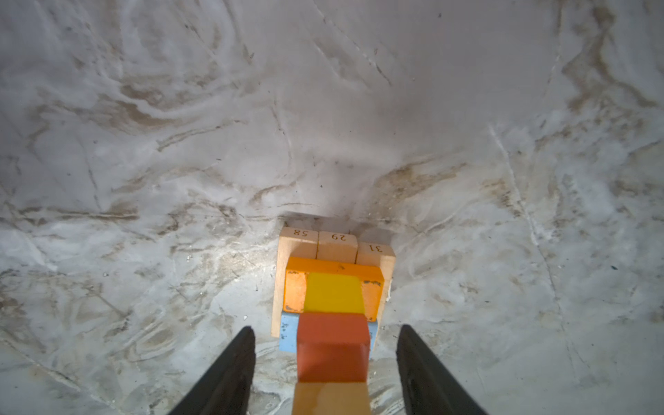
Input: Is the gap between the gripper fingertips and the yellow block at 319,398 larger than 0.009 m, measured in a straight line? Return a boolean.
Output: True
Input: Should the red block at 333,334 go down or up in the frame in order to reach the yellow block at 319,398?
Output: Down
